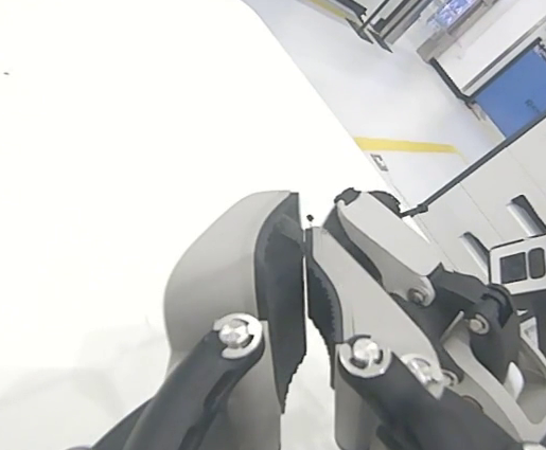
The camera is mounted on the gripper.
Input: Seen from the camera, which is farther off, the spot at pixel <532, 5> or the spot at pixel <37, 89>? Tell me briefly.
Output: The spot at pixel <532, 5> is farther.
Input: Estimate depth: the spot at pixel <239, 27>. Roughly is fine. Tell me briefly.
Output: Around 60 centimeters.
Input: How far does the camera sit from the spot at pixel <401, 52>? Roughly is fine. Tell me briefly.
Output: Around 371 centimeters.
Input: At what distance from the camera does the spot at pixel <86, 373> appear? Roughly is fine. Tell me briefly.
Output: I'd estimate 23 centimeters.
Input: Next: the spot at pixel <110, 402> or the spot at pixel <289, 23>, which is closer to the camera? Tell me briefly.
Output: The spot at pixel <110, 402> is nearer the lens.
